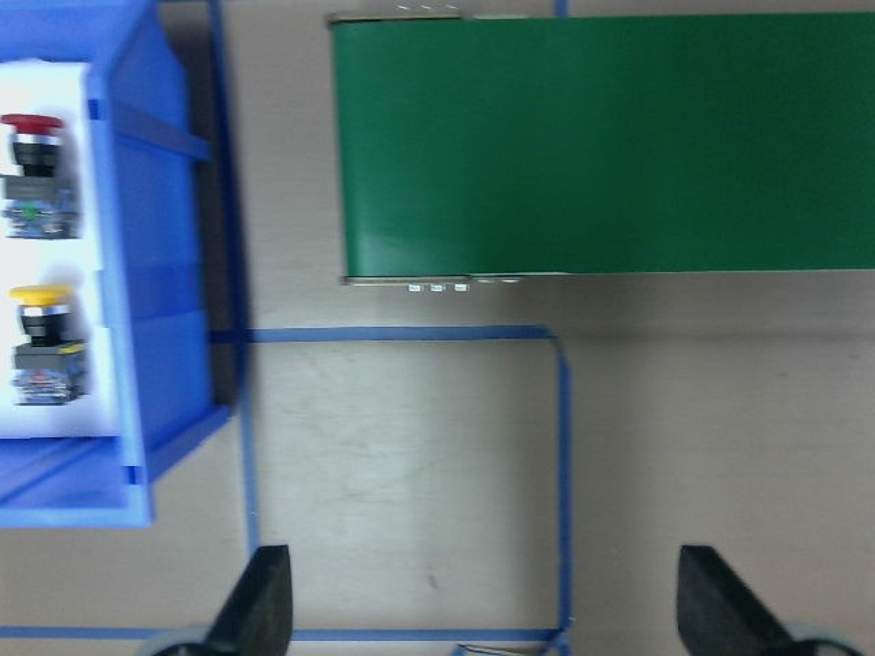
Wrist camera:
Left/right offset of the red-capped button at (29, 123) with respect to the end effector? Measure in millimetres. 271 to the left
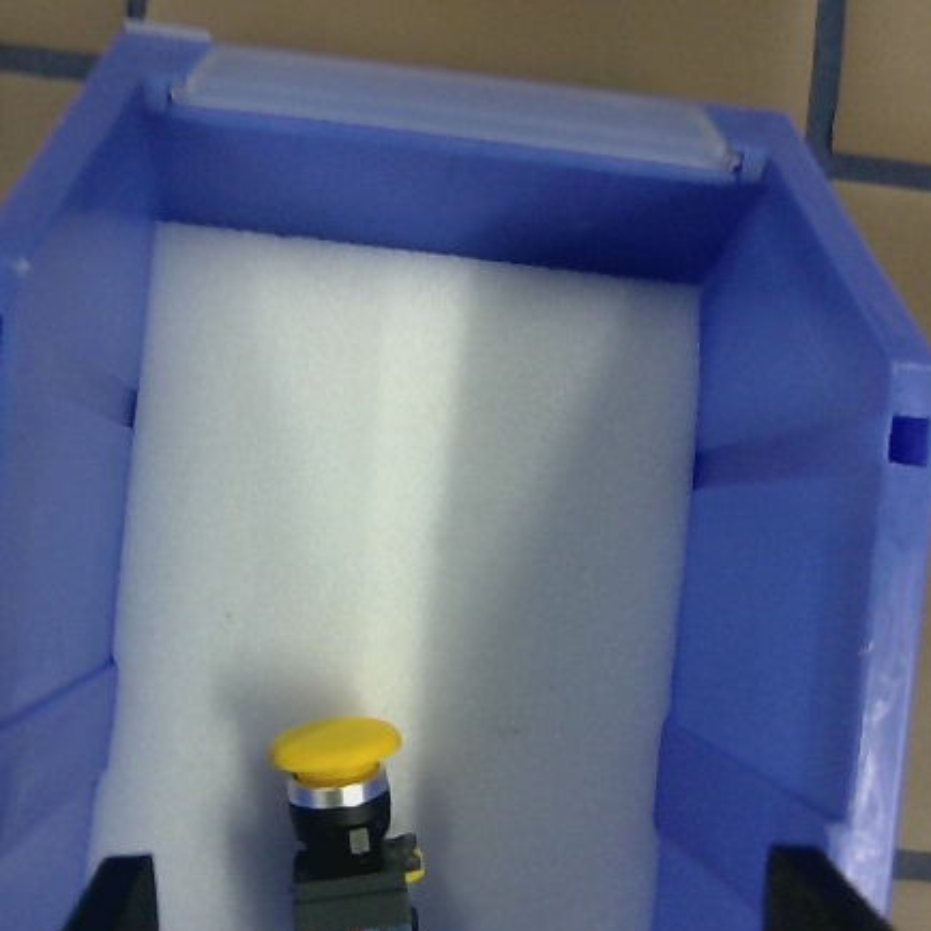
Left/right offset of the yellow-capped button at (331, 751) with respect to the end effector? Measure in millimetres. 27 to the left
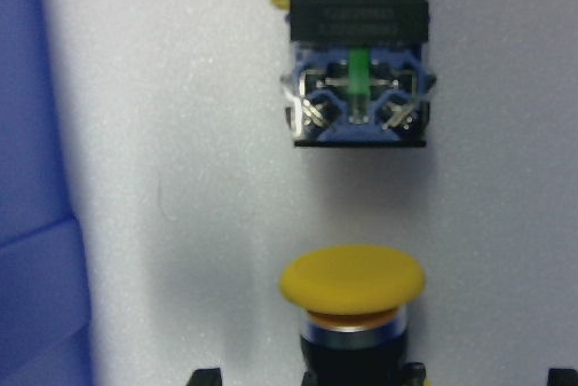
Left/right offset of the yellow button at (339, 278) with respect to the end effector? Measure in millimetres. 15 to the left
